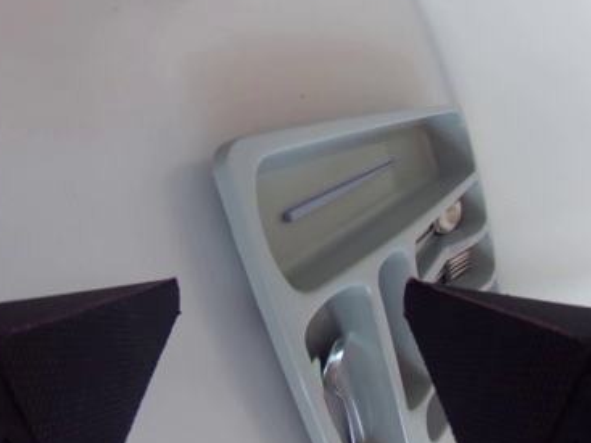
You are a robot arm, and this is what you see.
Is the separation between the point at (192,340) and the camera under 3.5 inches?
no
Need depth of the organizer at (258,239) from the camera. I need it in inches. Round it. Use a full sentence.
In camera coordinates, the organizer at (258,239) has a depth of 6 inches.
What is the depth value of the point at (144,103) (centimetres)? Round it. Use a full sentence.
The distance from the camera to the point at (144,103) is 16 centimetres.
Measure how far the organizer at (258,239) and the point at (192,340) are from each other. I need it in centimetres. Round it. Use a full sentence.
A string stretched from the organizer at (258,239) to the point at (192,340) would measure 6 centimetres.
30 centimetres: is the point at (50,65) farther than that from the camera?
no
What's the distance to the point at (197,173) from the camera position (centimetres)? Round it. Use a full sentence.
Measured from the camera, the point at (197,173) is 18 centimetres away.
